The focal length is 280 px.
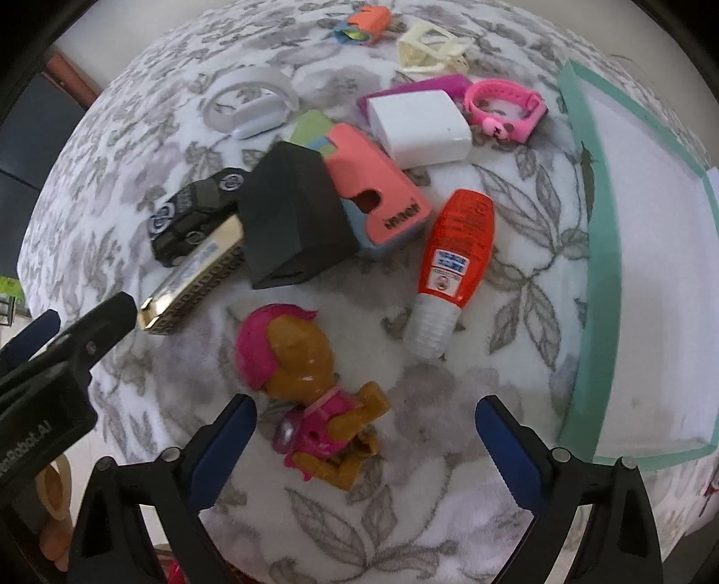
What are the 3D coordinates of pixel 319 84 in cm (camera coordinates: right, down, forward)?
(-3.2, -16.6, 14.4)

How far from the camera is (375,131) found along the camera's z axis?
0.416 ft

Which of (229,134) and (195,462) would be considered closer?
(195,462)

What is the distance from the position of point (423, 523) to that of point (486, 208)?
15.4 cm

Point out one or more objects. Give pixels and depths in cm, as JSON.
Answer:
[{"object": "pink watch", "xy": [503, 110], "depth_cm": 13.0}, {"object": "coral case", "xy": [377, 193], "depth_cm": 11.1}, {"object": "black box", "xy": [292, 220], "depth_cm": 8.7}, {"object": "orange bottle", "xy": [454, 251], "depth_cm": 10.5}, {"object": "gold bar", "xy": [193, 278], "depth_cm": 11.4}, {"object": "white block", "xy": [420, 121], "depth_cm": 10.6}]

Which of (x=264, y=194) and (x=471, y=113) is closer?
(x=264, y=194)

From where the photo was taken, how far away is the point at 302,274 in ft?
0.371

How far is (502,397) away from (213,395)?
5.66 inches

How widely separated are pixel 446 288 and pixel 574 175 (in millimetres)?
131

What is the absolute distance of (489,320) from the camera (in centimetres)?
11.9

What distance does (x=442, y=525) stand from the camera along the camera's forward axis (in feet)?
0.355

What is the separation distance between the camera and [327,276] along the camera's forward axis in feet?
0.417

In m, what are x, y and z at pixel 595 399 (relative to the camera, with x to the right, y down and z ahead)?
(0.103, 0.037, 0.087)

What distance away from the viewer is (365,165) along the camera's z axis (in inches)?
4.37

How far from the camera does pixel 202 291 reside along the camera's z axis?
0.126 metres

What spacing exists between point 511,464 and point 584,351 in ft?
0.253

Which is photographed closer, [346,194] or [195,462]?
[195,462]

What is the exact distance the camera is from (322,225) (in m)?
0.093
